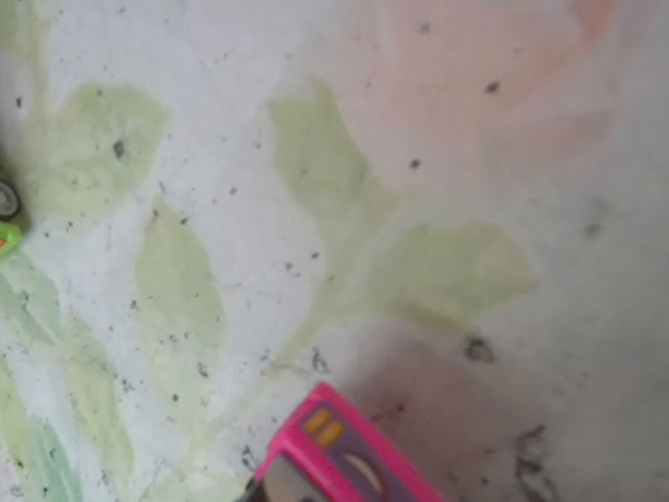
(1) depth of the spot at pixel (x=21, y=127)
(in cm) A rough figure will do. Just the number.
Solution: 13
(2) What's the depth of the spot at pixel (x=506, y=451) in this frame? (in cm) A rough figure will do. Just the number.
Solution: 9
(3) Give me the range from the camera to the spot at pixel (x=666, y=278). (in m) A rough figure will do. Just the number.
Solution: 0.08
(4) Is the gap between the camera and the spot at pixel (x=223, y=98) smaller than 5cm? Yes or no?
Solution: no
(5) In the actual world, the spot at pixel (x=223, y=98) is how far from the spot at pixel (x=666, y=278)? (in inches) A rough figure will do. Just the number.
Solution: 3
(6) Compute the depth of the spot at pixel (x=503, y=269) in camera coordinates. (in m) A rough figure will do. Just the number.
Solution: 0.09
